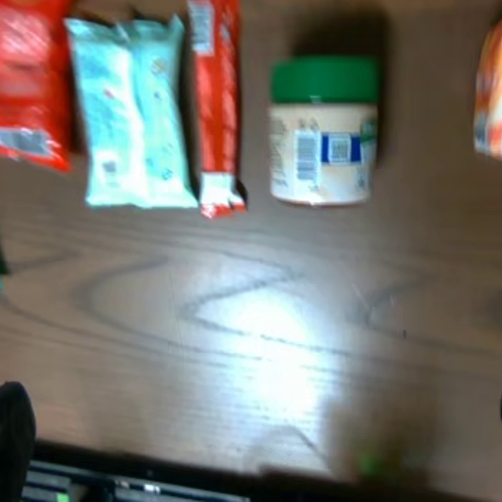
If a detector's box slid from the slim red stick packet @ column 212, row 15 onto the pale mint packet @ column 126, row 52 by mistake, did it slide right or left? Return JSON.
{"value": "left"}
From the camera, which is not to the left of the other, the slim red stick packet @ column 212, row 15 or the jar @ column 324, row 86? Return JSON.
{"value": "the jar"}
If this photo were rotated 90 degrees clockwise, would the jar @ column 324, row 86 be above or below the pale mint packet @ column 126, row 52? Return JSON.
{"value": "below"}
